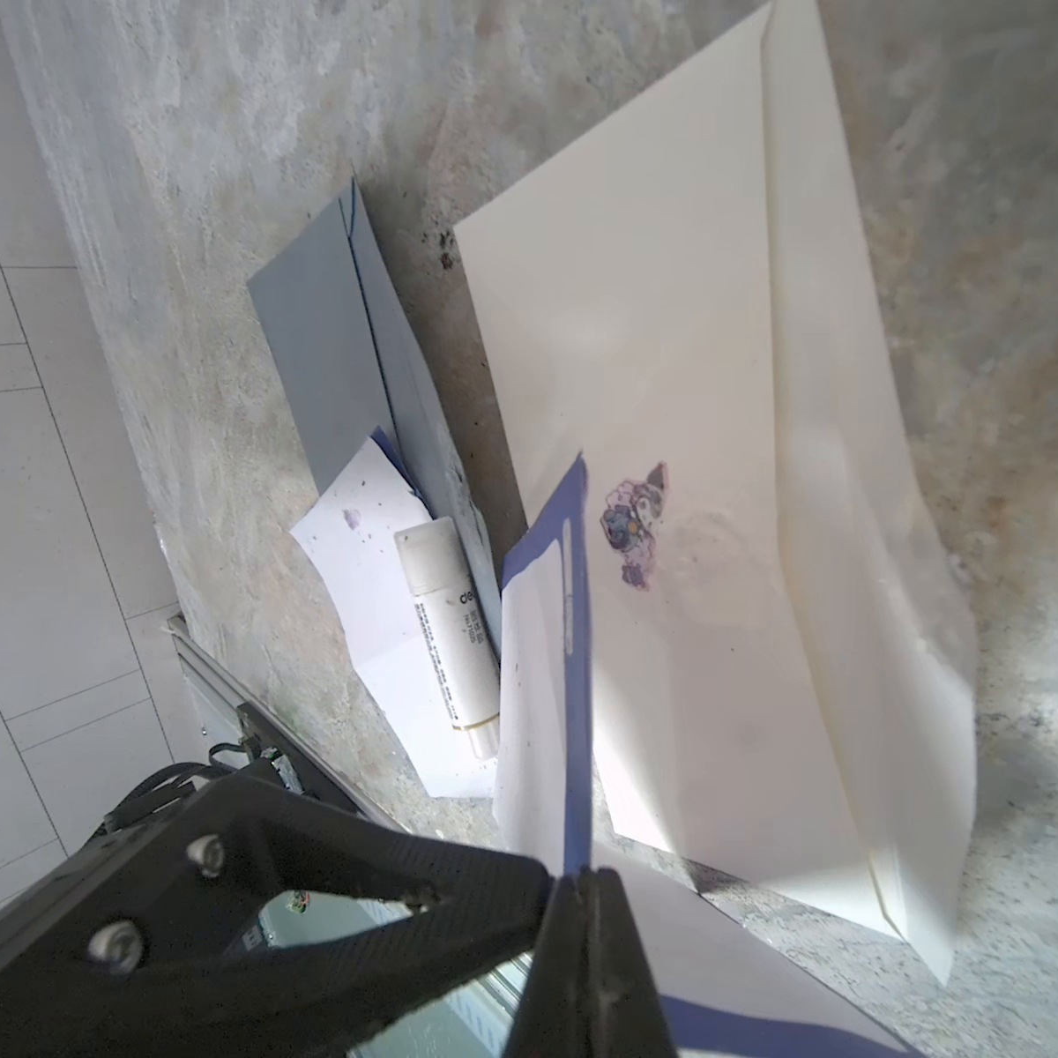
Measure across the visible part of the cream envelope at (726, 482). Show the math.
Actual size ~ 22.1 cm
Opposite edges: (630, 102), (836, 914)
Size in the image = sqrt((836 - 630)**2 + (914 - 102)**2) = 838 px
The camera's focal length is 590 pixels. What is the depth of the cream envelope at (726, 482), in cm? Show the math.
Distance = focal length * actual size / size in the image = 590 * 22.1 / 838 = 15.6 cm
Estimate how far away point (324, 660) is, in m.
0.407
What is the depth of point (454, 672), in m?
0.247
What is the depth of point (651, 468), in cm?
17.9
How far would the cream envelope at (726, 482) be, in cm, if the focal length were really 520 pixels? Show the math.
Distance = focal length * actual size / size in the image = 520 * 22.1 / 838 = 13.7 cm
